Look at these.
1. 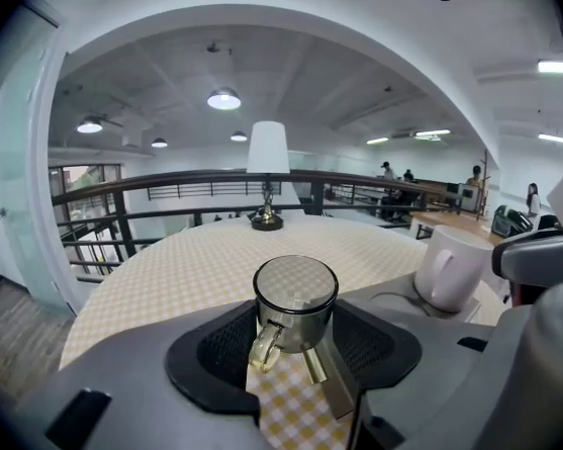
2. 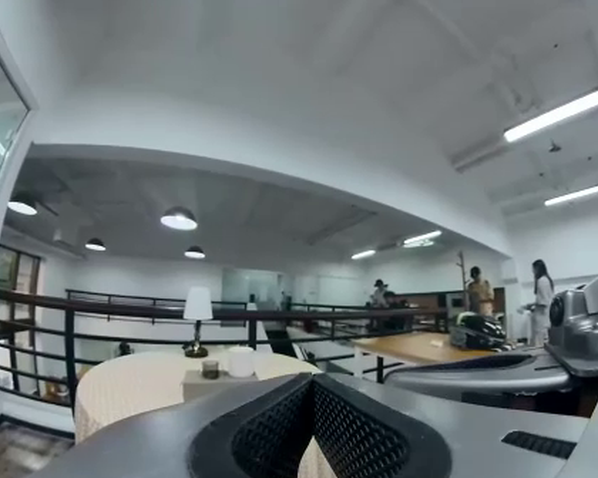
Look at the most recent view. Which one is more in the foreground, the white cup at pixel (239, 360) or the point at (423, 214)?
The white cup at pixel (239, 360).
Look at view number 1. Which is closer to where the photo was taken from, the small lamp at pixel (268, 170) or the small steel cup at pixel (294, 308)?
The small steel cup.
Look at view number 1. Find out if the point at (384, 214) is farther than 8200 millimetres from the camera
No.
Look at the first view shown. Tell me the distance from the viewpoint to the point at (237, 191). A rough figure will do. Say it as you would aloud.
Five thousand seven hundred sixty millimetres.
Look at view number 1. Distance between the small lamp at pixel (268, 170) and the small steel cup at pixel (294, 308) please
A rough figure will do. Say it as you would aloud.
Four hundred sixty-six millimetres.
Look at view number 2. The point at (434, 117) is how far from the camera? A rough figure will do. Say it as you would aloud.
Two thousand six hundred eighty-eight millimetres.
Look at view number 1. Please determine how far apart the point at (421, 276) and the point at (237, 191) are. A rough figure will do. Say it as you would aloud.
Six thousand eighty-two millimetres.
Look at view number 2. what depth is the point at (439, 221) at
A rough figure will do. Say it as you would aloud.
Two thousand six hundred thirty-eight millimetres.
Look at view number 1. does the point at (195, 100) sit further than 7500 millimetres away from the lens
No.
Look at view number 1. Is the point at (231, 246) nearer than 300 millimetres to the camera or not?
No.
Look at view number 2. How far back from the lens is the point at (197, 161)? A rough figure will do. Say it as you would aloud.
One thousand six hundred twenty-three millimetres.
